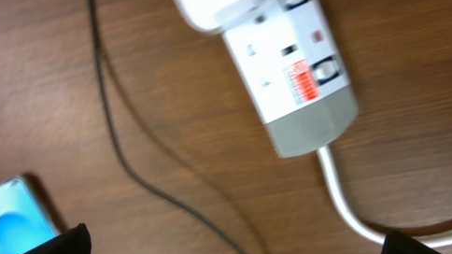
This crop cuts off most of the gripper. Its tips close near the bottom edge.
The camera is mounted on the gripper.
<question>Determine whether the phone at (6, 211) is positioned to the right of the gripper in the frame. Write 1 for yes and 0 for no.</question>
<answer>0</answer>
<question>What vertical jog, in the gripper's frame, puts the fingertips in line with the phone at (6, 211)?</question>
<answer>9.9 centimetres down</answer>
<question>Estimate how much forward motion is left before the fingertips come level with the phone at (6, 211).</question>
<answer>~13.5 centimetres</answer>
